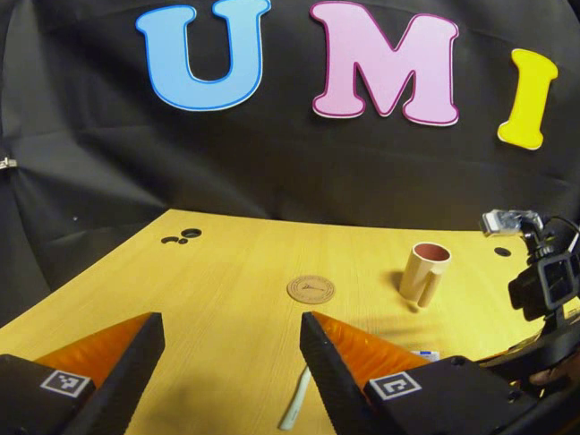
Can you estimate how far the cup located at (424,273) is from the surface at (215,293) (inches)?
14.7

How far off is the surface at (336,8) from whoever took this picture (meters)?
0.465

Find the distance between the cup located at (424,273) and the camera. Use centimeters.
46.2

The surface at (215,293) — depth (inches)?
19.3

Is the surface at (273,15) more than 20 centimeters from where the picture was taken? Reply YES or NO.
YES.

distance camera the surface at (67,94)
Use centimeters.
52.7

